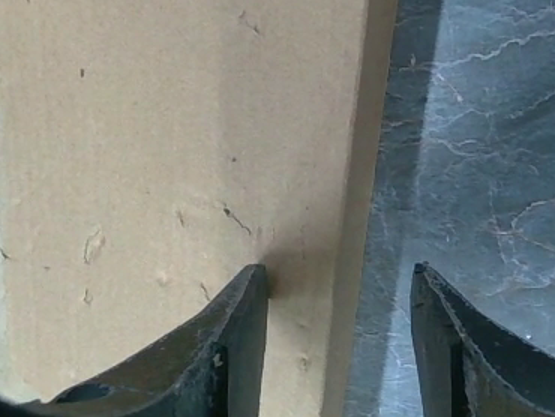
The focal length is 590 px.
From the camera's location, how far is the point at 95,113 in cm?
15.8

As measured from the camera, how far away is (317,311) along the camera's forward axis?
5.74 inches

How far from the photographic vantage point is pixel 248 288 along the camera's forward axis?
0.128 meters

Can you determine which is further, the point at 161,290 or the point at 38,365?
the point at 38,365

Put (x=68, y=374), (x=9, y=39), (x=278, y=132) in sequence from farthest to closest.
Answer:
(x=68, y=374) → (x=9, y=39) → (x=278, y=132)

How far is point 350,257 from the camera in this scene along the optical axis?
14.9 centimetres

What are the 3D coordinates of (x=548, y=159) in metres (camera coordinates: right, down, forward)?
(0.068, -0.012, 0.141)

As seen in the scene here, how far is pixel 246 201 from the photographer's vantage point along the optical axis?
14.6cm

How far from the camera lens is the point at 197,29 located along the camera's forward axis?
0.455 feet

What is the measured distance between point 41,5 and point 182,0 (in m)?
0.042

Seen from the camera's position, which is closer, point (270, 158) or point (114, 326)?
point (270, 158)

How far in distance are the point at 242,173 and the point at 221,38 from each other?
0.104 feet

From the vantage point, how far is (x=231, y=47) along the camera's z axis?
13.6 centimetres

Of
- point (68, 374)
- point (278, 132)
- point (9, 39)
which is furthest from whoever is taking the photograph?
point (68, 374)

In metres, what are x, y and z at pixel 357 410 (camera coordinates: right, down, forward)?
(0.026, 0.066, 0.189)

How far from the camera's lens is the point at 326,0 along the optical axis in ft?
0.406

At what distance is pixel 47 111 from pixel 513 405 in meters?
0.143

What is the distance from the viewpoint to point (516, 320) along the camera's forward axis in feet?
0.513

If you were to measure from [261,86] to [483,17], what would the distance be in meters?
0.057

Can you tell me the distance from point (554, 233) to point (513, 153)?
2.4 centimetres

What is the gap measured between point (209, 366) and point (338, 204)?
59 mm

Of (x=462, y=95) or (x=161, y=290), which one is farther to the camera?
(x=161, y=290)

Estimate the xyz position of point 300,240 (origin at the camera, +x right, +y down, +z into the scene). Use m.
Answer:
(0.006, 0.008, 0.143)
